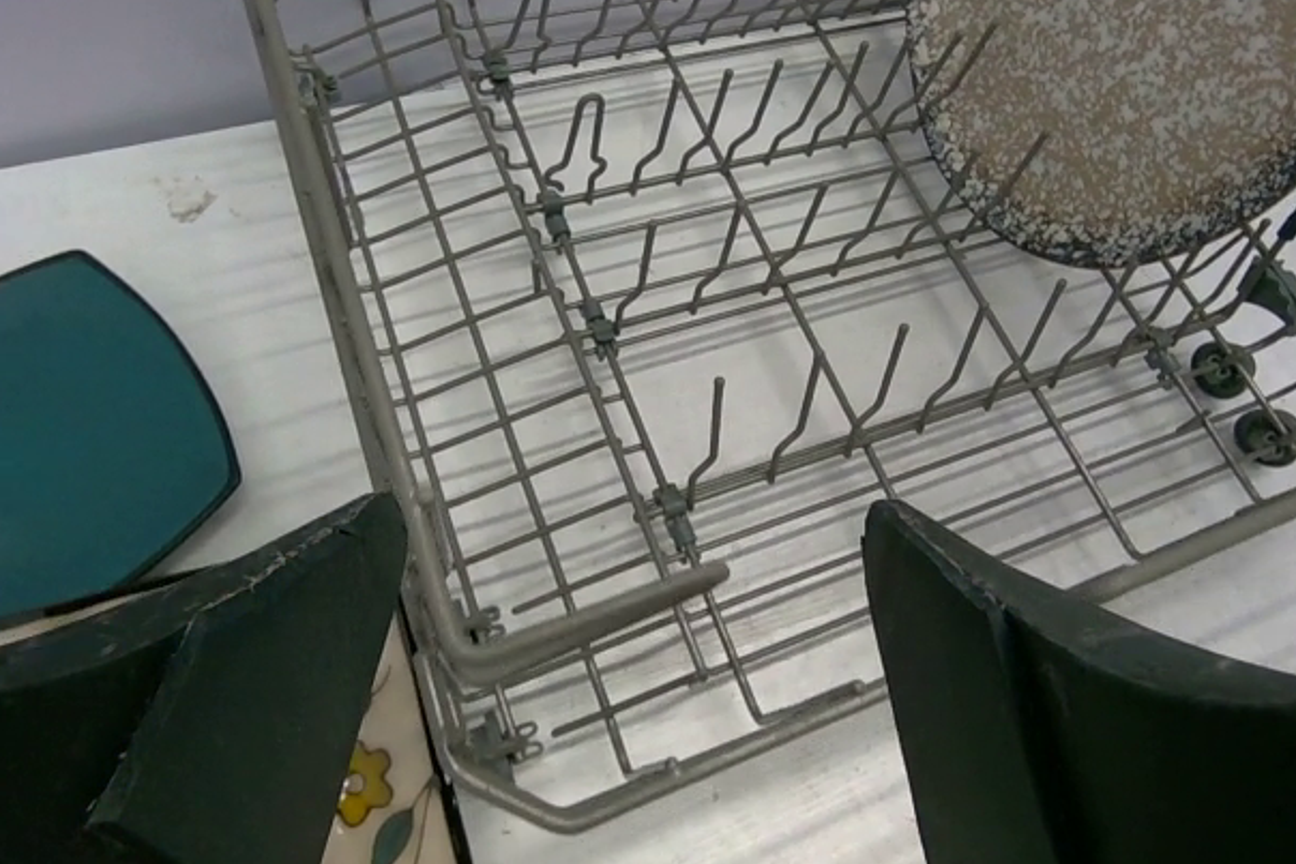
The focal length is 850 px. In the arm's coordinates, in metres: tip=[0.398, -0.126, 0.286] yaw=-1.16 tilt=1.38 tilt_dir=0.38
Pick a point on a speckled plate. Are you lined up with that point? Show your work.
Speckled plate: at (1174, 43)
Spot straight below the gripper: (569, 724)
Error right in the picture ~ 0.256 m
Error up in the picture ~ 0.283 m
Picture right, in the arm's axes = (cos(yaw), sin(yaw)) = (cos(-1.16), sin(-1.16)) = (0.399, -0.917)
Picture up, in the arm's axes = (-sin(yaw), cos(yaw)) = (0.917, 0.399)
Move = error right * picture right + error up * picture up = 0.256 * (0.399, -0.917) + 0.283 * (0.917, 0.399) = (0.362, -0.122) m
Target = tip + move = (0.398, -0.126) + (0.362, -0.122) = (0.760, -0.248) m
Distance to move = sqrt(0.362**2 + (-0.122)**2) = 0.382 m
Lined up (within 0.02 m)? 0.382 >= 0.02, so no
